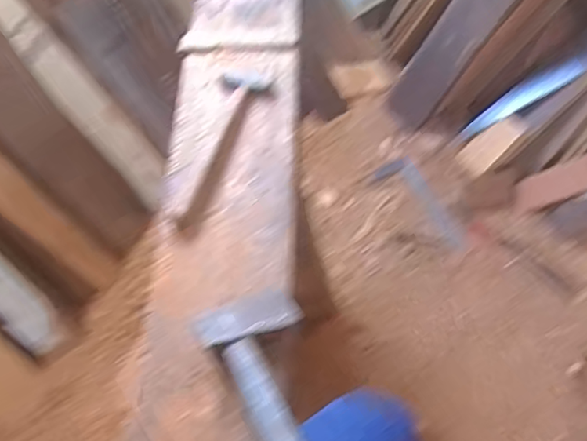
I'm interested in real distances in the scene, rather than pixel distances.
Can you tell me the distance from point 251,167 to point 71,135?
0.446 m

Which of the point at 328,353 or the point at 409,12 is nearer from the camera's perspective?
the point at 328,353

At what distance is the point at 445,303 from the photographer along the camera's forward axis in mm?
1346

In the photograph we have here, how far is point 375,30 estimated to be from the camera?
1.777m

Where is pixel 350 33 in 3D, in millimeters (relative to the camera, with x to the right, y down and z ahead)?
(178, -569, 1794)

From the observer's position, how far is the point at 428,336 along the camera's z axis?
1.313 m

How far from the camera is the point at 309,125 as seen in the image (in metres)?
1.563

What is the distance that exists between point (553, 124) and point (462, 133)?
0.227 m

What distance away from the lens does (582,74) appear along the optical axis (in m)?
1.349

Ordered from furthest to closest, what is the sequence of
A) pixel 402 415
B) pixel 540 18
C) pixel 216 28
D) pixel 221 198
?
pixel 540 18
pixel 216 28
pixel 221 198
pixel 402 415

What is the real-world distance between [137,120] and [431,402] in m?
0.888

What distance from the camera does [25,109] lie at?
106.8 centimetres

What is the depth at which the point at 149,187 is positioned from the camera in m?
1.297

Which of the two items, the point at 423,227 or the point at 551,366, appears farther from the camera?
the point at 423,227

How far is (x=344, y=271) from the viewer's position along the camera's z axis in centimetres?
138.0

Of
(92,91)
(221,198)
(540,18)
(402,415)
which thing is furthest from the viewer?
(540,18)

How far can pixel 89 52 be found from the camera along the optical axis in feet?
4.081

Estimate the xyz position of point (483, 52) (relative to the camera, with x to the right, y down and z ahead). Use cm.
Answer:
(47.2, -41.8, 142.4)

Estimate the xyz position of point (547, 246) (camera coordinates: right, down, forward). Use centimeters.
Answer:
(62.7, 6.4, 137.1)

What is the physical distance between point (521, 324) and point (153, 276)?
912mm

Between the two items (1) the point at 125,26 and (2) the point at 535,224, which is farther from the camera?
(2) the point at 535,224

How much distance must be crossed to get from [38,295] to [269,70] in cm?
58.5

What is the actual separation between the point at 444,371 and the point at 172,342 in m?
0.760
